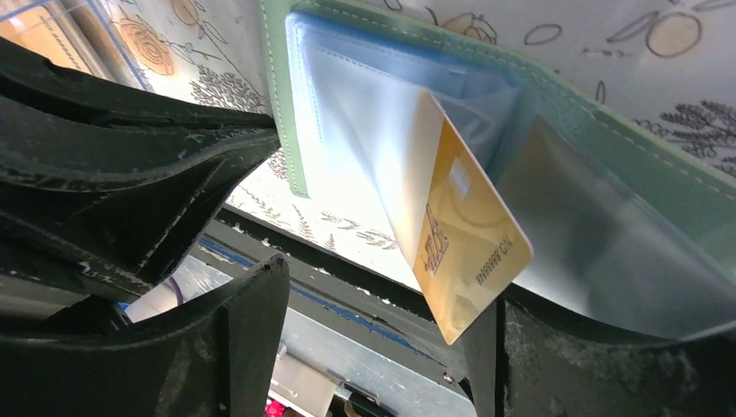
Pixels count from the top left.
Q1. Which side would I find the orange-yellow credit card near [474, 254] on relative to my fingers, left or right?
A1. right

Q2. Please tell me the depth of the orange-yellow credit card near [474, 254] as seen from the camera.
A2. Its depth is about 0.104 m.

